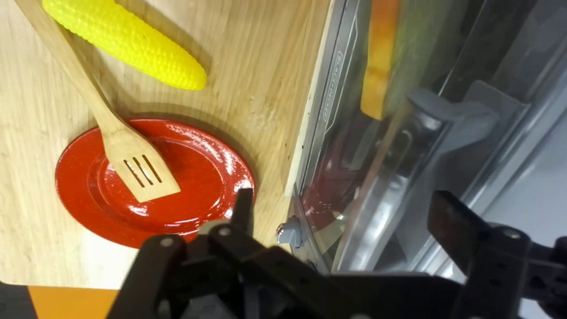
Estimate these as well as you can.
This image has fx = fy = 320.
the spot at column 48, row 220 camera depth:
48.0cm.
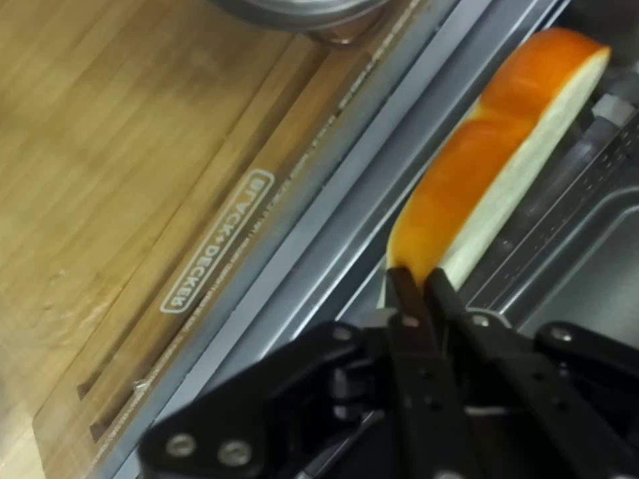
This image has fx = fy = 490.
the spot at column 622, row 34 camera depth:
17.3cm.
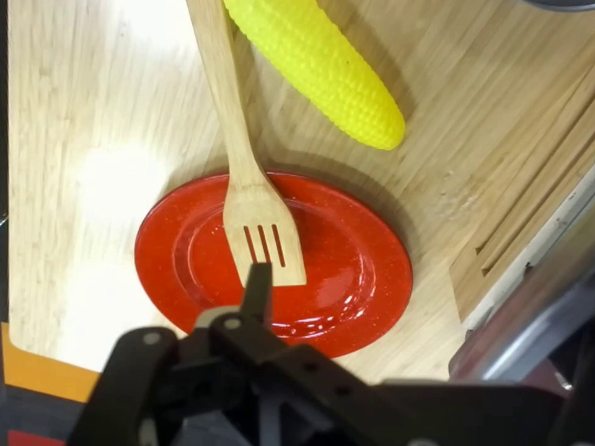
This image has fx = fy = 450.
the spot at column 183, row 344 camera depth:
11.6cm.
